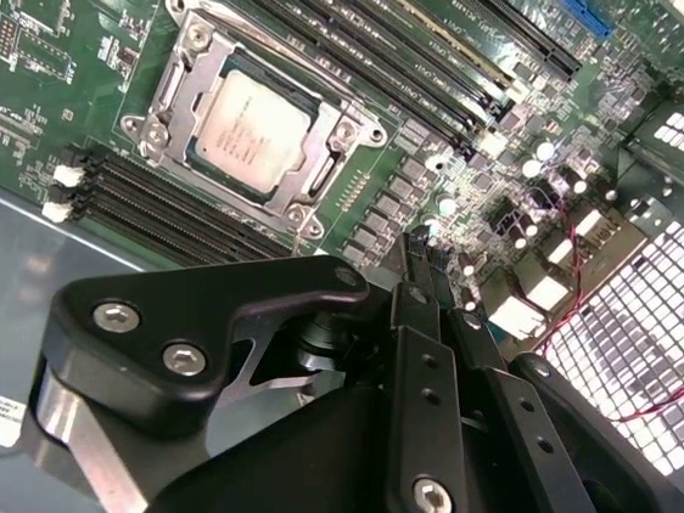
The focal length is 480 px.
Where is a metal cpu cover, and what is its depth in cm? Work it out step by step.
Pixel: (265, 151)
Edges: (165, 70), (337, 176)
Apparent size = √((337 - 165)² + (176 - 70)²) = 202 px
Real size ≈ 8.3 cm
Depth = focal length × real size / apparent size = 480 × 8.3 / 202 = 19.7 cm
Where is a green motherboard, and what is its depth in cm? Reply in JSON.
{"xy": [452, 90], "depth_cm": 20.4}
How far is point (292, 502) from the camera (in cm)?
6.4
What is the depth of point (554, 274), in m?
0.227
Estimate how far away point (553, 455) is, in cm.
8.2
